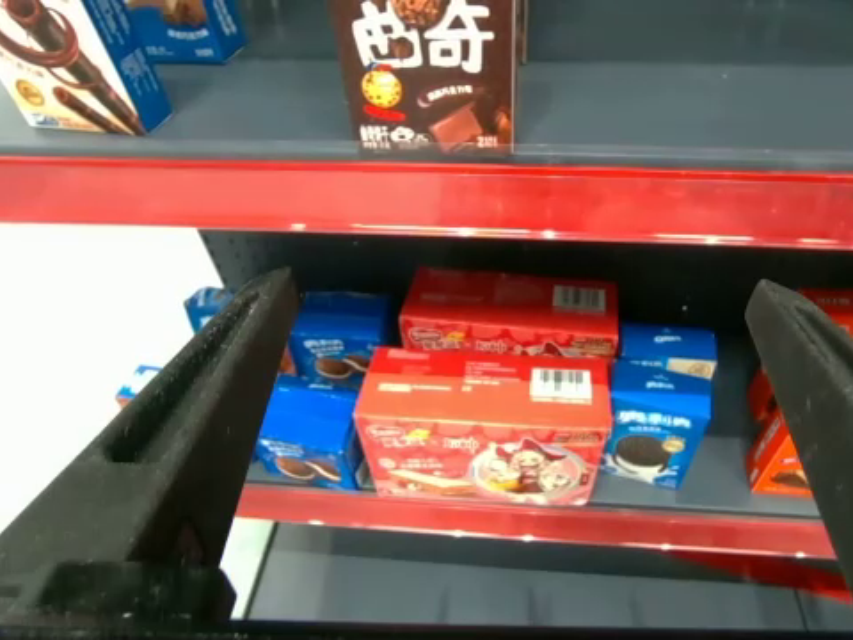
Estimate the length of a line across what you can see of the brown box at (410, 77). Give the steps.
Actual size ≈ 9.0 cm
Endpoints: (343, 77), (514, 77)
Size in pixels = 514 - 343 = 171 px
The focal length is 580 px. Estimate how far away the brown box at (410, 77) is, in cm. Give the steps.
Depth = focal length * actual size / size in pixels = 580 * 9.0 / 171 = 30.5 cm
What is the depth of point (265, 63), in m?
0.436
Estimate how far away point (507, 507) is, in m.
0.643
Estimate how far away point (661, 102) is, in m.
0.372
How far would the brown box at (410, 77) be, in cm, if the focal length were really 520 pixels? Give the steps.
Depth = focal length * actual size / size in pixels = 520 * 9.0 / 171 = 27.4 cm
